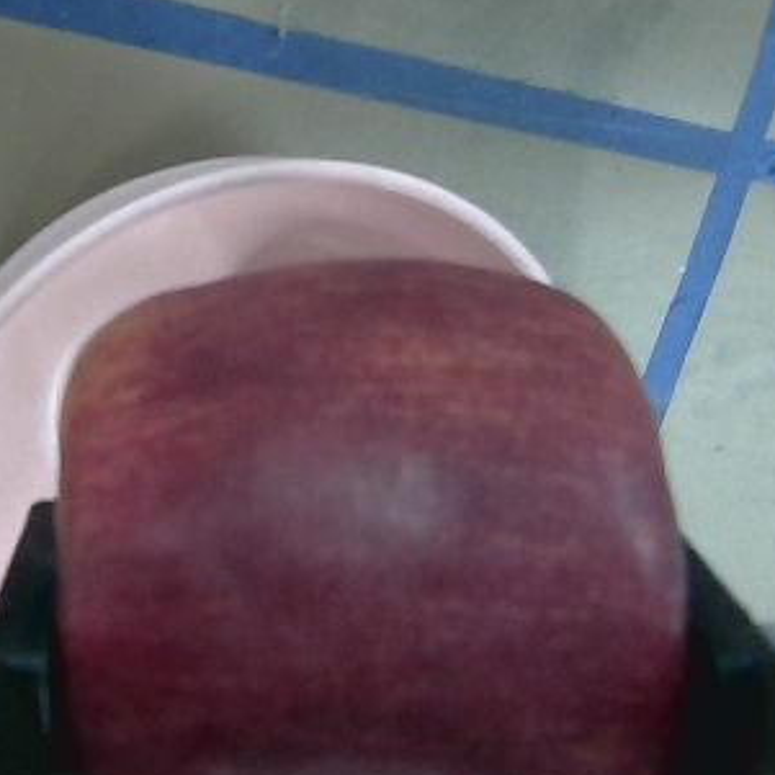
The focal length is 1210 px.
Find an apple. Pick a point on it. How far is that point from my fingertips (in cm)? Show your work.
Where the fingertips would meet: pixel (344, 563), depth ≈ 15.9 cm
Apple: pixel (372, 552), depth ≈ 12.0 cm
Ahead = object depth − fingertip depth = 12.0 − 15.9 = -3.9 cm
Right of the fingertips ≈ 0.0 cm
Down from the fingertips ≈ -1.1 cm
Distance = √(ahead² + right² + down²) = √((-3.9)² + 0.0² + (-1.1)²) = 4.1 cm
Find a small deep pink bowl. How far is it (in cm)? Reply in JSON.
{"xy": [204, 222], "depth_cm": 19.3}
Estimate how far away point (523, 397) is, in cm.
12.5
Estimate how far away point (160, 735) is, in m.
0.120
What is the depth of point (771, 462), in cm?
30.4
